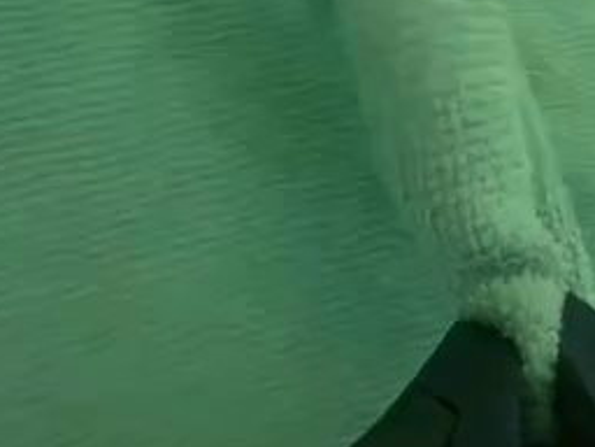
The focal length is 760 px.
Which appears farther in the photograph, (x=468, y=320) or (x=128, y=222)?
(x=128, y=222)

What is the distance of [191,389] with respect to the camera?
0.14 m

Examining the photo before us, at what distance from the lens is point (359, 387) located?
143 millimetres

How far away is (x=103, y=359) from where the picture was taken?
0.14m

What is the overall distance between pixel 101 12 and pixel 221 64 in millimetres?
23

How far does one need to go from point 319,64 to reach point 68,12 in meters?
0.05

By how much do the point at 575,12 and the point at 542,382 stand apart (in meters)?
0.11

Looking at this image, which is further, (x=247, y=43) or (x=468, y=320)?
(x=247, y=43)

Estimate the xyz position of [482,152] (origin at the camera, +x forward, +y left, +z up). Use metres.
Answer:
(0.112, -0.028, 0.011)

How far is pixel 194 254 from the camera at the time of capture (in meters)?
0.14

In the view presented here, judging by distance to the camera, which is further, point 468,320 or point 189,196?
point 189,196

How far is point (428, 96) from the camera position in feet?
0.38

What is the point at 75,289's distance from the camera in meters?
0.14

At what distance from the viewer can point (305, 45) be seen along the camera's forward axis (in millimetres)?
150

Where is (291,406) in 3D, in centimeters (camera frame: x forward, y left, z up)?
(14.1, 0.0, -3.3)

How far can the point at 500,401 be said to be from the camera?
69 millimetres

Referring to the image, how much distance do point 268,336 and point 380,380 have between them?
2.2cm

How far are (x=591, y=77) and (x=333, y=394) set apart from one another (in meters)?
0.09

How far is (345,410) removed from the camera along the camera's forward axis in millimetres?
142

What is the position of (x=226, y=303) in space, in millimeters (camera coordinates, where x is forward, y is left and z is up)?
(142, 12, -14)

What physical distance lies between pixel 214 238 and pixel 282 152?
2.1 centimetres
